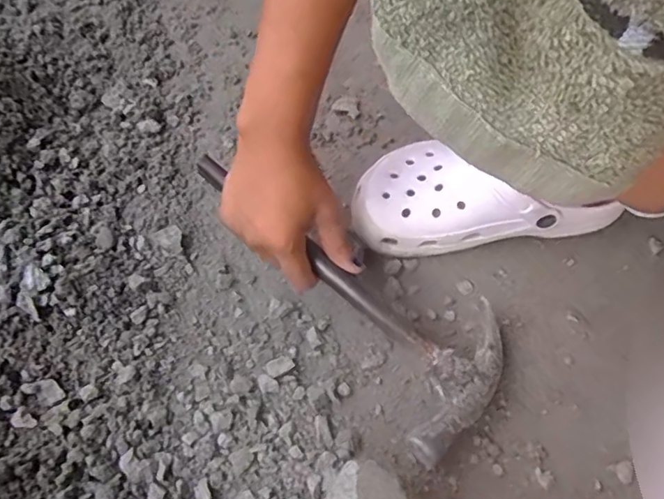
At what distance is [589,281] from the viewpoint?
1.562ft

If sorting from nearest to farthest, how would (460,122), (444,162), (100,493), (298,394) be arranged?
(460,122)
(100,493)
(298,394)
(444,162)

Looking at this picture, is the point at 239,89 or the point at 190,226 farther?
the point at 239,89

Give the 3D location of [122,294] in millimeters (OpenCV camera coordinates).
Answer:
(-174, 38, 464)

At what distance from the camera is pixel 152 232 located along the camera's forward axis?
50.2 centimetres

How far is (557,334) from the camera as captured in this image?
455mm

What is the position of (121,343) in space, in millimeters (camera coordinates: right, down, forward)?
(-168, 75, 448)

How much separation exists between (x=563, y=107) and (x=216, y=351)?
0.346m

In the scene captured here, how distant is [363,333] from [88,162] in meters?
0.306

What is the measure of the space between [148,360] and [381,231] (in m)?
0.214

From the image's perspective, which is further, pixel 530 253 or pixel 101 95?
pixel 101 95

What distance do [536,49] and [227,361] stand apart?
13.71 inches

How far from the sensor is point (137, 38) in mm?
610

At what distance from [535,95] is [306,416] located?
31.3cm

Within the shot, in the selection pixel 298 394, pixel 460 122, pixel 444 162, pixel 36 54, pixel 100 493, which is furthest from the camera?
pixel 36 54

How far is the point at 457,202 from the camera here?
45.4 centimetres

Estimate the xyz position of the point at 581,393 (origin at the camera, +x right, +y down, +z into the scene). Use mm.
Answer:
(194, 112, 433)

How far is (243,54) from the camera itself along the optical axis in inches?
23.71

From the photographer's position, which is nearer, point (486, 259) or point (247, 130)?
point (247, 130)

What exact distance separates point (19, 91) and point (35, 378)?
11.14 inches

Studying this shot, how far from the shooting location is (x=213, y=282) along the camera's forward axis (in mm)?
480

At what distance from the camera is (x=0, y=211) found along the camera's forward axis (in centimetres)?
47.2

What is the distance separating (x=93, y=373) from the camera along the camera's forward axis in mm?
435
